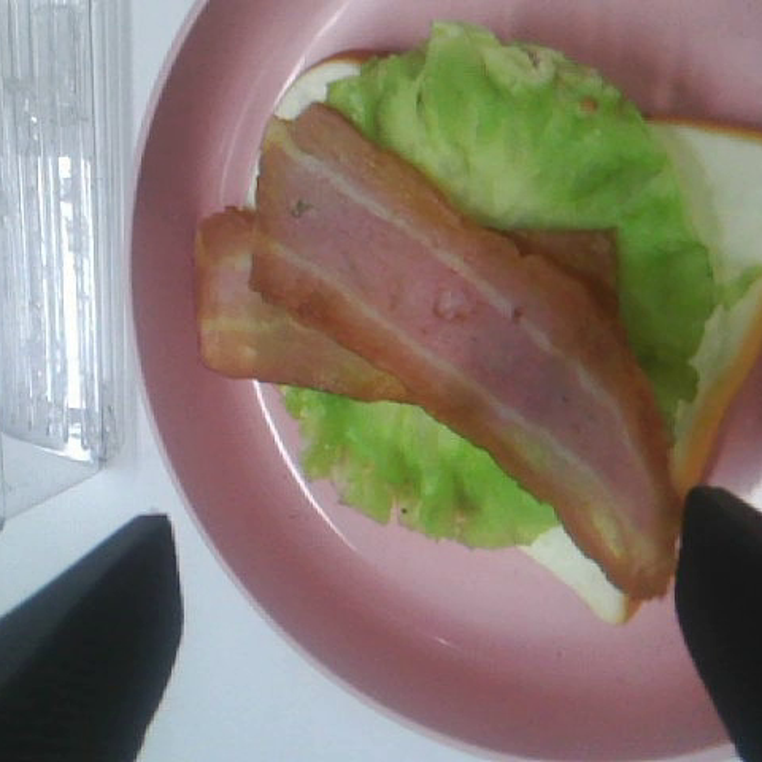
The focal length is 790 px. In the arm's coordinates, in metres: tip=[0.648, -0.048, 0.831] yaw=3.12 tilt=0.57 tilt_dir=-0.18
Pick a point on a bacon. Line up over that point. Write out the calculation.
Bacon: at (502, 345)
Going straight down, the gripper lands at: (531, 454)
Offset right in the picture ≈ -0.011 m
Offset up in the picture ≈ 0.019 m
Picture right, in the arm's axes = (cos(yaw), sin(yaw)) = (cos(3.12), sin(3.12)) = (-1.000, 0.022)
Picture up, in the arm's axes = (-sin(yaw), cos(yaw)) = (-0.022, -1.000)
Move = offset right · picture right + offset up · picture up = -0.011 · (-1.000, 0.022) + 0.019 · (-0.022, -1.000) = (0.011, -0.019) m
Target = tip + move = (0.648, -0.048) + (0.011, -0.019) = (0.659, -0.067) m
Length of the move = √(0.011² + (-0.019)²) = 0.022 m
Lined up already (within 0.02 m)? 0.022 ≥ 0.02, so no
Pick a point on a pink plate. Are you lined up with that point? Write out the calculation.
Pink plate: at (461, 638)
Going straight down, the gripper lands at: (531, 454)
Offset right in the picture ≈ -0.027 m
Offset up in the picture ≈ -0.069 m
Picture right, in the arm's axes = (cos(yaw), sin(yaw)) = (cos(3.12), sin(3.12)) = (-1.000, 0.022)
Picture up, in the arm's axes = (-sin(yaw), cos(yaw)) = (-0.022, -1.000)
Move = offset right · picture right + offset up · picture up = -0.027 · (-1.000, 0.022) + (-0.069) · (-0.022, -1.000) = (0.029, 0.068) m
Target = tip + move = (0.648, -0.048) + (0.029, 0.068) = (0.677, 0.020) m
Length of the move = √(0.029² + 0.068²) = 0.074 m
Lined up (within 0.02 m)? 0.074 ≥ 0.02, so no
